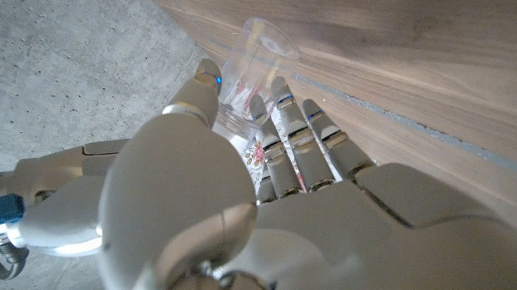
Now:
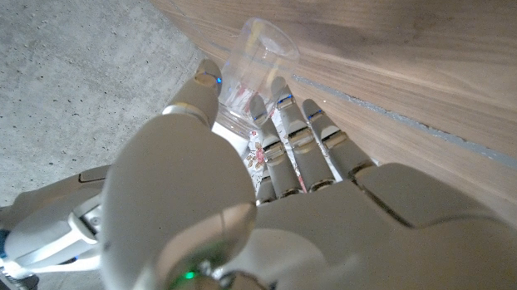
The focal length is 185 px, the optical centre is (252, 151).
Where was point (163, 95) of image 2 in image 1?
[162, 92]
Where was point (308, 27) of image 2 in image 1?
[309, 26]
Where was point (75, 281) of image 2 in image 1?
[73, 276]
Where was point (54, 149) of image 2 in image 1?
[52, 144]
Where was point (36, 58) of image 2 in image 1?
[33, 53]
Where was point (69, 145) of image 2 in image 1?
[67, 140]
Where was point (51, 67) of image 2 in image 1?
[48, 62]
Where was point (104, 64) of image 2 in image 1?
[102, 59]
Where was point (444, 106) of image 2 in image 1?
[441, 107]
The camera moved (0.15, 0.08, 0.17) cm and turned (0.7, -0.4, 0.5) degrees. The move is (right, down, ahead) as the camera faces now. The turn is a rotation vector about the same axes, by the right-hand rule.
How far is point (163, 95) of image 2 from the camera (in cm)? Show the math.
Same point in image 1: (162, 92)
Lens distortion: small, but non-square pixels can throw off triangulation
Depth by eye ≈ 71.6 cm
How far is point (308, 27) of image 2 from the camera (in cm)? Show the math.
Same point in image 1: (309, 26)
Lens distortion: small, but non-square pixels can throw off triangulation
Depth by eye ≈ 18.1 cm
